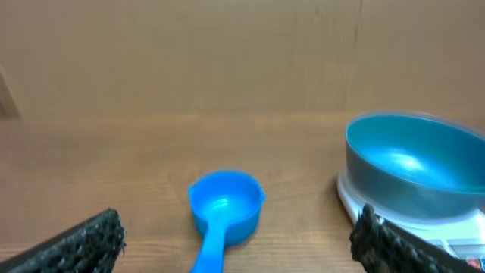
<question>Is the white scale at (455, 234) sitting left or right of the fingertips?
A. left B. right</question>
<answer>B</answer>
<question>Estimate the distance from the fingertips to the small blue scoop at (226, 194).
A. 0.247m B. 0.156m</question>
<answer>A</answer>
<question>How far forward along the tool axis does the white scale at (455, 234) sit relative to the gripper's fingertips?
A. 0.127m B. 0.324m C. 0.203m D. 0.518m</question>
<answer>A</answer>
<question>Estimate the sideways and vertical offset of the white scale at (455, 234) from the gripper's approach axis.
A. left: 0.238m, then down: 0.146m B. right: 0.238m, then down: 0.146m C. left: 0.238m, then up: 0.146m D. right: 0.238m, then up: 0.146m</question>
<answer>B</answer>
